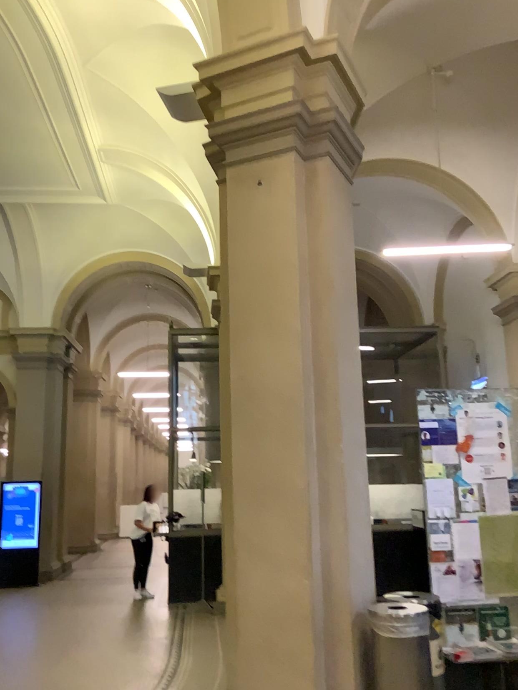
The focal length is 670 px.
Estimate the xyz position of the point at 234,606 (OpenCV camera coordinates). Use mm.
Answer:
(-159, 1705, 4331)

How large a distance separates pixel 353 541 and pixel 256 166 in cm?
269

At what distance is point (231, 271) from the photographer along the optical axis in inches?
187

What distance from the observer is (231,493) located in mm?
4520

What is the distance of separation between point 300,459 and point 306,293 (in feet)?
3.70

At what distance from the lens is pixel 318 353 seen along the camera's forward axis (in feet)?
15.1

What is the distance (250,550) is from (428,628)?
118cm

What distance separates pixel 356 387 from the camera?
4.76 meters

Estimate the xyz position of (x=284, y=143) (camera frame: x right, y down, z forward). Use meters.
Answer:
(0.18, -1.44, 4.76)

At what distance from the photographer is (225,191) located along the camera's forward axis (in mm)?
4865

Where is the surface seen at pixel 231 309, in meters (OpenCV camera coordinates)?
(-0.20, -0.25, 4.73)

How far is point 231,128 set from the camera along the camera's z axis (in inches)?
190

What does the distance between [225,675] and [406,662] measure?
4.00 feet

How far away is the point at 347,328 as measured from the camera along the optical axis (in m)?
4.81

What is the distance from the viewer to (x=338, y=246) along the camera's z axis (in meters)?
4.98

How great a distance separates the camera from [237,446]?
4.51 m

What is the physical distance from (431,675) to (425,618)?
1.03 ft
